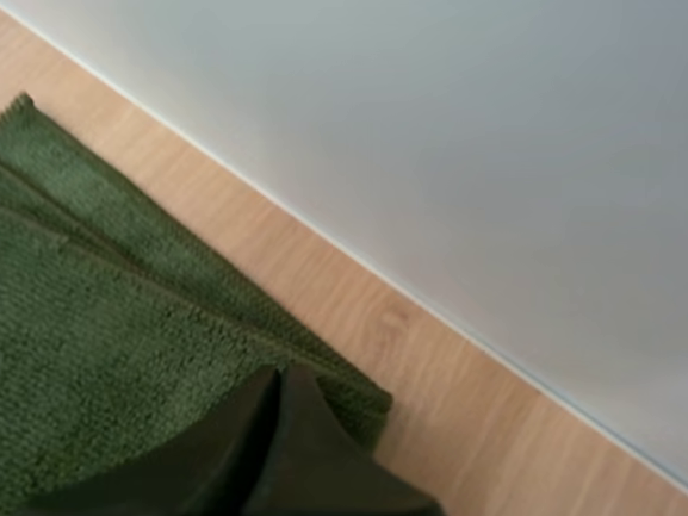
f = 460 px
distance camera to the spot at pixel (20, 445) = 5 inches
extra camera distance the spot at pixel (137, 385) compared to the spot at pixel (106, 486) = 3 inches
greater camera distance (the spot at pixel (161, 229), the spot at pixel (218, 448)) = The spot at pixel (161, 229)
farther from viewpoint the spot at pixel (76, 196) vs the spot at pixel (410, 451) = The spot at pixel (76, 196)
